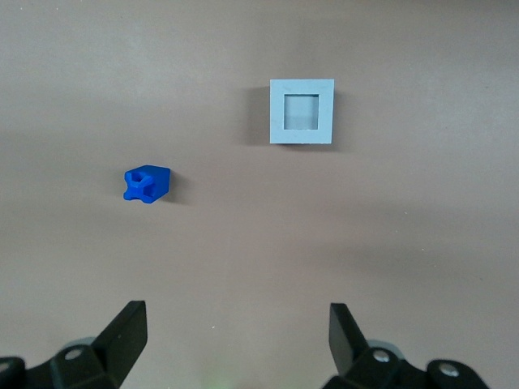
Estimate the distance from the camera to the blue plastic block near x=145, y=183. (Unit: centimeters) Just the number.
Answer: 47.9
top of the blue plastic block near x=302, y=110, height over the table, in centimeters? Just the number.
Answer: 8.0
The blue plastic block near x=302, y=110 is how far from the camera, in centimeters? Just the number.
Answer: 45.6
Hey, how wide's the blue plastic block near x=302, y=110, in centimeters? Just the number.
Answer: 9.1
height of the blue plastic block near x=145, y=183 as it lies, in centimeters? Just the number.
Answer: 8.3
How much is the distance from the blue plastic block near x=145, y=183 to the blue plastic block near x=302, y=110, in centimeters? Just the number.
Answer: 26.1
